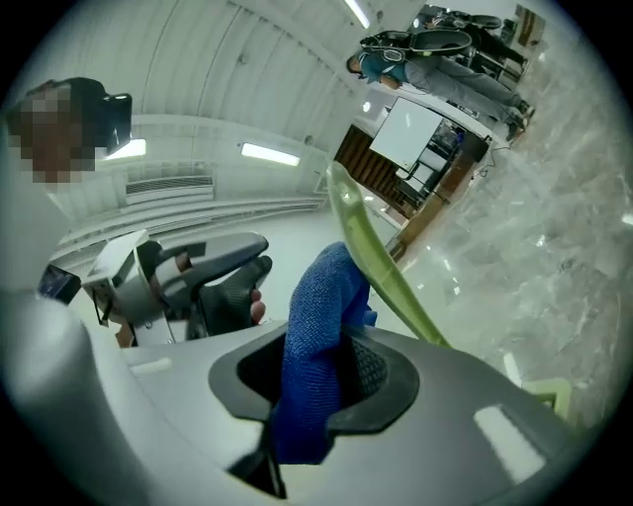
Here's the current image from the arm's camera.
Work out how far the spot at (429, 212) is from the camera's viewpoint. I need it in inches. 90.3 in.
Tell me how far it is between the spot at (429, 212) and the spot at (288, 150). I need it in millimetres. 2903 mm.
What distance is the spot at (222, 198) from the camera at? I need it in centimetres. 234.5 cm.
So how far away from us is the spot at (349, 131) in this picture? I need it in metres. 3.119 m.
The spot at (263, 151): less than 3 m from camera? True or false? True.
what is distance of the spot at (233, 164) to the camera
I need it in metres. 2.073 m.
